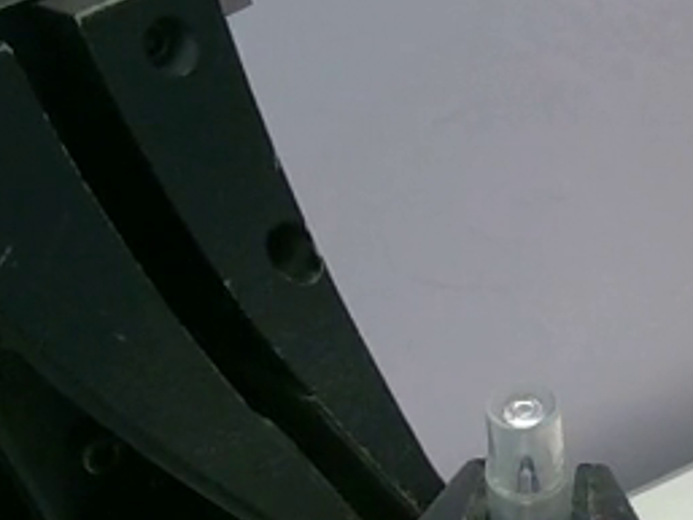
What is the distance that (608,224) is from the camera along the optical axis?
611 millimetres

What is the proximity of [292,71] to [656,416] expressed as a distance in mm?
318

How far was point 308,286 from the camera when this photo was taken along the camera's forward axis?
16.1 cm

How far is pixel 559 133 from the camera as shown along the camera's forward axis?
58.6 centimetres

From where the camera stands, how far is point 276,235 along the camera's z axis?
16.4 centimetres

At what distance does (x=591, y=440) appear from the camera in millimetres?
672

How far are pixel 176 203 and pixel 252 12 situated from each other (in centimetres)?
41.2

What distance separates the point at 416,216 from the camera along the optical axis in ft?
1.968

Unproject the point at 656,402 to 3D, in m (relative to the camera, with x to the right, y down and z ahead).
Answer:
(0.200, 0.092, 0.665)

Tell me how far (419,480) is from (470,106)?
440 millimetres

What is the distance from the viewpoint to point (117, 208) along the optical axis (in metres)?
0.160

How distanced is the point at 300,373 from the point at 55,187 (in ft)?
0.131

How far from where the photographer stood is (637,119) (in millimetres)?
586

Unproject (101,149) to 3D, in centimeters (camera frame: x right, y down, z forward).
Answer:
(-3.3, -1.5, 15.7)

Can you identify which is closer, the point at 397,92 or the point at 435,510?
the point at 435,510

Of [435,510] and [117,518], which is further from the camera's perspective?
[117,518]
